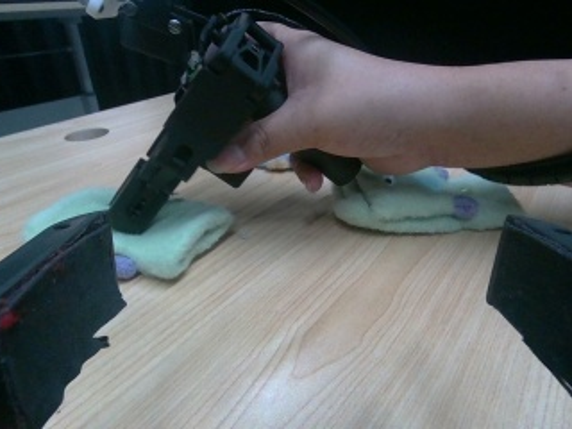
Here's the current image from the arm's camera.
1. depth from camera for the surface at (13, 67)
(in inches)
57.1 inches.
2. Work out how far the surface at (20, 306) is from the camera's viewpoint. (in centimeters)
5.9 centimeters.
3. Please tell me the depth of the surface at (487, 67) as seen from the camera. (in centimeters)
20.2 centimeters.
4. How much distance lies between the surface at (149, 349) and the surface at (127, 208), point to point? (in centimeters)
8.4 centimeters.
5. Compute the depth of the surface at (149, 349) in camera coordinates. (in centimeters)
16.7 centimeters.
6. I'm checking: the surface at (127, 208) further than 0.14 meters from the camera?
Yes.
